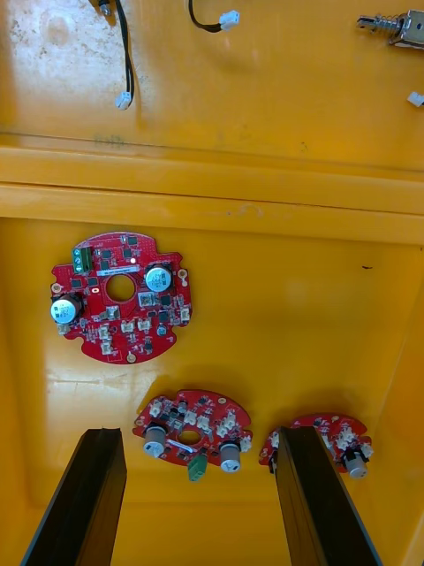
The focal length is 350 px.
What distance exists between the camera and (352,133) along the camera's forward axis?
216 millimetres

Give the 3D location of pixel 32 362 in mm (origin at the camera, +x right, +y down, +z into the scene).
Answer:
(-128, 65, 258)

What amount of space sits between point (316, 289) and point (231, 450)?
146mm

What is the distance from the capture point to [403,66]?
0.669 feet

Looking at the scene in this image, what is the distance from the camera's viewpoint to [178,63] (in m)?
0.196

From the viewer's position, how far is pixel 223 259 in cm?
23.8

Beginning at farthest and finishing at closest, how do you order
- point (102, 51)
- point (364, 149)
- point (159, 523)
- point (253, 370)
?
point (159, 523)
point (253, 370)
point (364, 149)
point (102, 51)

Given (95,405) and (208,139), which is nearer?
(208,139)

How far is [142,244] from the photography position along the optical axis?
22.8 cm

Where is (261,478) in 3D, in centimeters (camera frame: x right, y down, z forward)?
(5.2, 18.6, 31.4)

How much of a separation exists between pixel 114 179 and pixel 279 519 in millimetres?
330

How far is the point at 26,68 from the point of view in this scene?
7.56 inches

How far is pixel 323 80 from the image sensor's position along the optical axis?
20.4 cm

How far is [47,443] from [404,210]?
30.8 centimetres

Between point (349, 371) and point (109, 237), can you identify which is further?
point (349, 371)

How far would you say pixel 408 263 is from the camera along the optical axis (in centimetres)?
25.0

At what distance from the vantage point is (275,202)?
162 mm

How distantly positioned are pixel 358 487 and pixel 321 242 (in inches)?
9.89

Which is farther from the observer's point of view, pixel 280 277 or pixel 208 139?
pixel 280 277

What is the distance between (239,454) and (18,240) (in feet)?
0.811

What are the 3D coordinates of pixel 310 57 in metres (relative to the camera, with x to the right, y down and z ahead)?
(0.062, -0.126, 0.200)

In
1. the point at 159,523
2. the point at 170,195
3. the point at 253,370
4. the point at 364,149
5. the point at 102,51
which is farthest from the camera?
the point at 159,523

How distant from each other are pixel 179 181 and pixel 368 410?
0.260 metres
